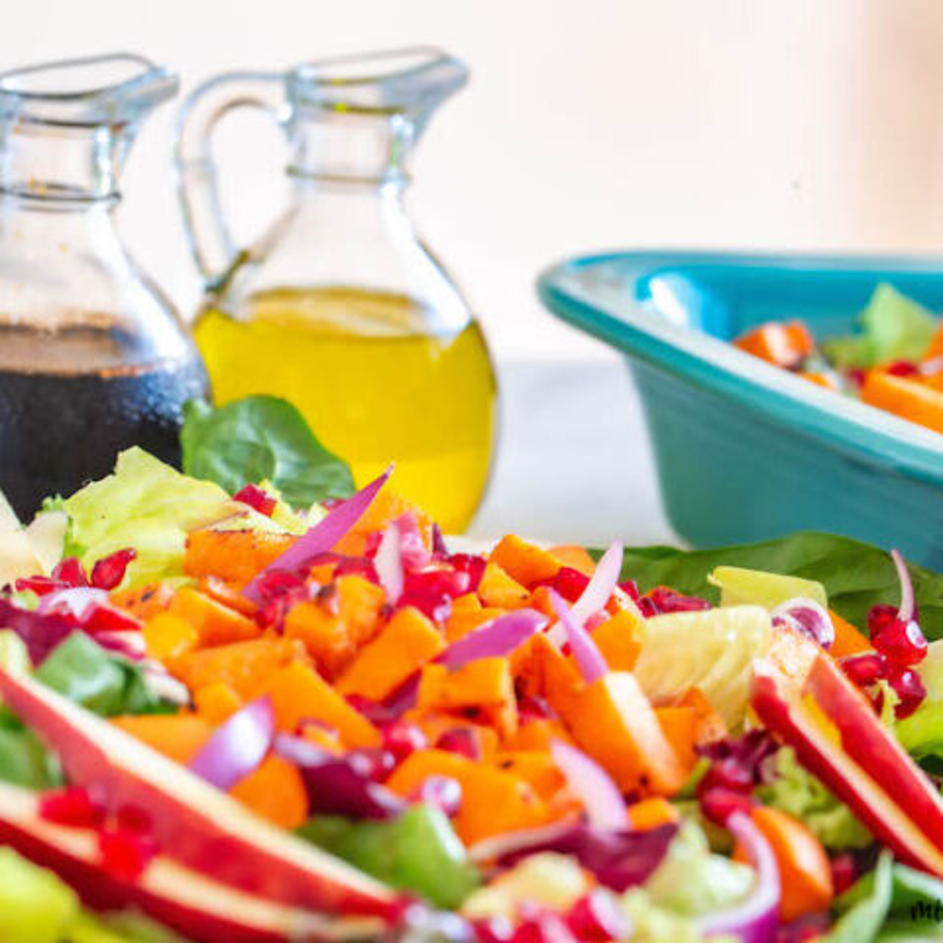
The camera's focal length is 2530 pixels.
### Before I do anything, I need to know how wide the pomegranate seed at (71,808) is.
7 mm

### wondering how long the pomegranate seed at (71,808) is
12 mm

### Which is the more distant of the sliced red onion at (474,651) and the chopped romaine lettuce at (150,515)?
The chopped romaine lettuce

### How long do you think the sliced red onion at (474,651) is?
37 mm

### Depth reading at the salad greens at (403,851)?
455 mm

### Need the orange vegetable chunk at (478,794)'s length.
29 mm

